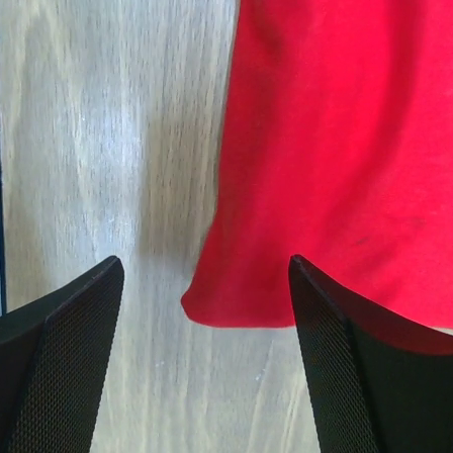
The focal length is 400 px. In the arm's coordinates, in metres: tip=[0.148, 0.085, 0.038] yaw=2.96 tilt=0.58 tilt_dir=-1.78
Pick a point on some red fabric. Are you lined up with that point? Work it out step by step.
Red fabric: at (381, 150)
Going straight down, the gripper lands at: (204, 240)
Gap right in the picture ~ 0.071 m
Gap up in the picture ~ 0.039 m
Picture right, in the arm's axes = (cos(yaw), sin(yaw)) = (cos(2.96), sin(2.96)) = (-0.984, 0.181)
Picture up, in the arm's axes = (-sin(yaw), cos(yaw)) = (-0.181, -0.984)
Move = gap right * picture right + gap up * picture up = 0.071 * (-0.984, 0.181) + 0.039 * (-0.181, -0.984) = (-0.077, -0.026) m
Goal = tip + move = (0.148, 0.085) + (-0.077, -0.026) = (0.071, 0.059) m
Distance to move = sqrt((-0.077)**2 + (-0.026)**2) = 0.081 m
Lined up (within 0.02 m)? 0.081 >= 0.02, so no
